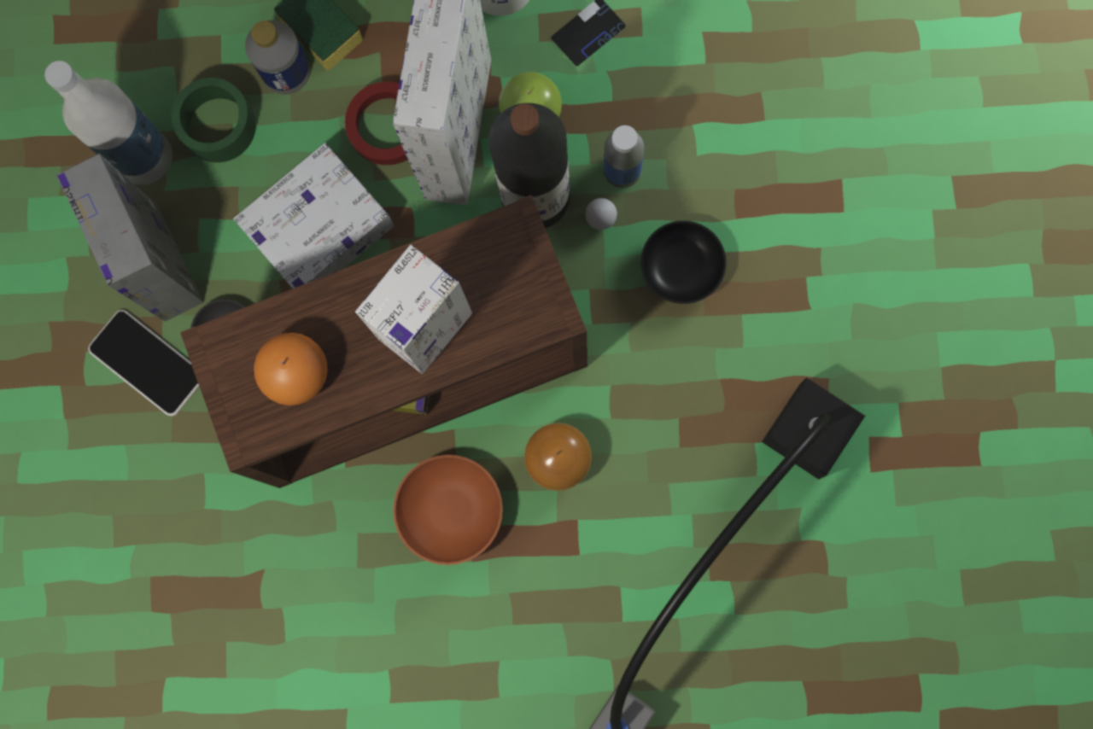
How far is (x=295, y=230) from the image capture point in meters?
1.785

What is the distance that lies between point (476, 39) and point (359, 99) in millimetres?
214

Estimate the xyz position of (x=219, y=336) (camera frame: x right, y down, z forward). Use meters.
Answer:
(-0.358, -0.030, 1.568)

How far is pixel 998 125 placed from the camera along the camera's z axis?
183.4 centimetres

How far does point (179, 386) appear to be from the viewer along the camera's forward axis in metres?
1.806

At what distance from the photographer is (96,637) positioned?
5.802 feet

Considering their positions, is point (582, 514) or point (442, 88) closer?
point (442, 88)

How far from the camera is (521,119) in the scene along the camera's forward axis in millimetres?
1532

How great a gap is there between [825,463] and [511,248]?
0.465 meters

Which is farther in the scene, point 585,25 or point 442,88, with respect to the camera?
point 585,25

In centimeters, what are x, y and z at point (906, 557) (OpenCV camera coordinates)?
(44.0, 23.7, 175.3)

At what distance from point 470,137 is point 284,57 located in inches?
9.88

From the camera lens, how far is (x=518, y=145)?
1564mm

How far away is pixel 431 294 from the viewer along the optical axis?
140.3cm

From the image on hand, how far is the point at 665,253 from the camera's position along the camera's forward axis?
181.8cm

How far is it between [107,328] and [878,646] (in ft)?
3.410
